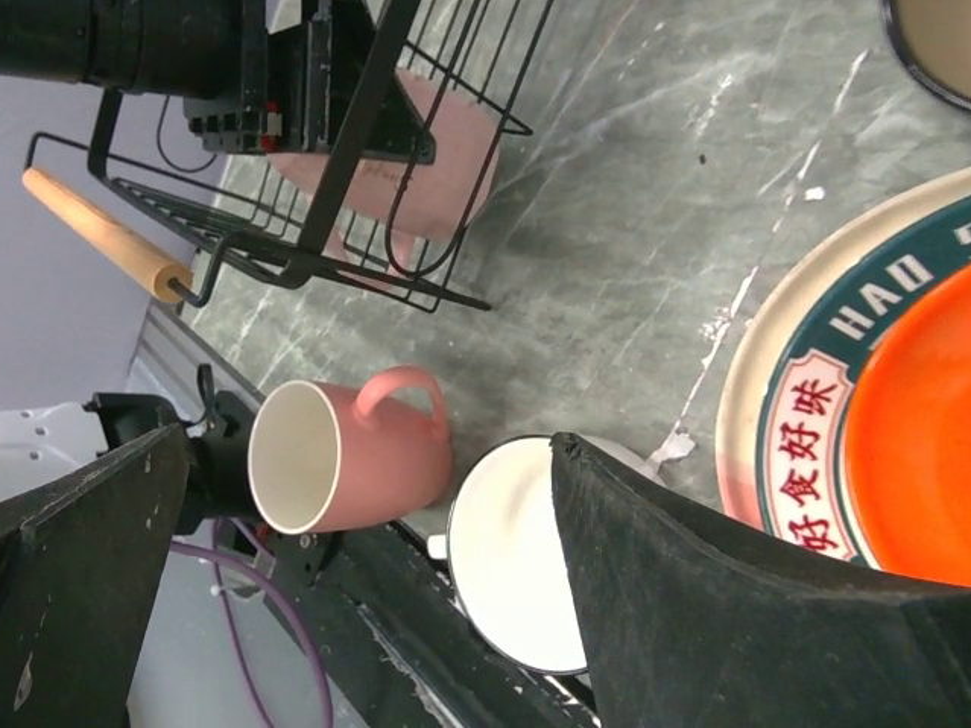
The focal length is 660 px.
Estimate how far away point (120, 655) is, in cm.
11.5
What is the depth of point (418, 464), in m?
0.373
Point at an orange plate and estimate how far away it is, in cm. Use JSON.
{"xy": [950, 439], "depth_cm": 21.8}
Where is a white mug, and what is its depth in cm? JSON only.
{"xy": [523, 553], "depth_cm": 35.0}
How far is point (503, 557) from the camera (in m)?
0.341
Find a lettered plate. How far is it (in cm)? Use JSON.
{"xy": [797, 409], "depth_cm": 25.4}
